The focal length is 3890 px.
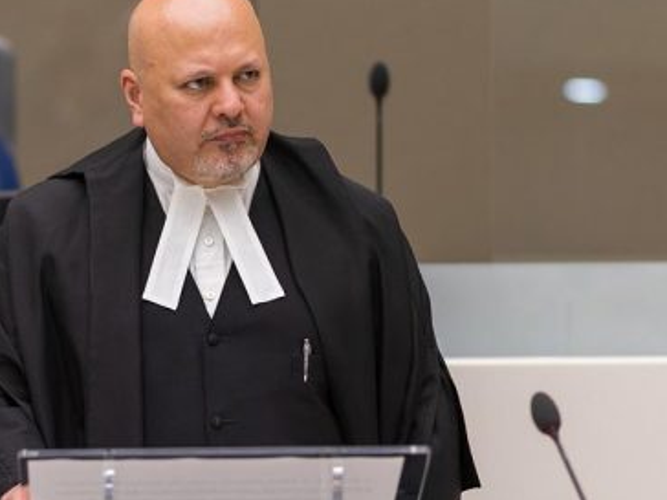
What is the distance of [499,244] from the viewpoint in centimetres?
1462

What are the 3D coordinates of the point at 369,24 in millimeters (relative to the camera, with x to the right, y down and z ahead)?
(133, -840, 14496)

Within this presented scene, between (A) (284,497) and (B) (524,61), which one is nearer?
(A) (284,497)

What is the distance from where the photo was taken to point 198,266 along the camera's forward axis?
5260mm

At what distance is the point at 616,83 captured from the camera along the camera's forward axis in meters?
14.7

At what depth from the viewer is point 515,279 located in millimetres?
7557

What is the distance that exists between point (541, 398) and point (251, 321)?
85 centimetres

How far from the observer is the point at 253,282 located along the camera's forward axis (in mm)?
5222

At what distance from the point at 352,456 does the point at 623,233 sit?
10.4 metres

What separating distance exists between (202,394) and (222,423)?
0.19 ft

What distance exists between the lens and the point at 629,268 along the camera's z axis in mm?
7614

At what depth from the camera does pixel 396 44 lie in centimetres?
1448

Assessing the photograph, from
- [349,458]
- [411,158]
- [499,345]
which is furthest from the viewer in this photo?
[411,158]

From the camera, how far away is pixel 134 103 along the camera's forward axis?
5.41 meters

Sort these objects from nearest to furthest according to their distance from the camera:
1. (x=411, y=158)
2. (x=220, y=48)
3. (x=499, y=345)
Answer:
(x=220, y=48)
(x=499, y=345)
(x=411, y=158)

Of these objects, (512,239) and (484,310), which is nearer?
(484,310)

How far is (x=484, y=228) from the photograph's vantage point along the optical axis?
1456cm

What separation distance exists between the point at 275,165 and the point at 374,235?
0.19 m

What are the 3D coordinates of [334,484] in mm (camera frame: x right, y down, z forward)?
(1, 264, 4386)

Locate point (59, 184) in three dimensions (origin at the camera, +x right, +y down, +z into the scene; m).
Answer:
(-0.38, -0.09, 5.42)

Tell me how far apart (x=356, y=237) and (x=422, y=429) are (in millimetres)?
285

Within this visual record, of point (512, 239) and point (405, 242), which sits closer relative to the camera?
point (405, 242)

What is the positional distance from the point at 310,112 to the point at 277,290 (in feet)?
29.8
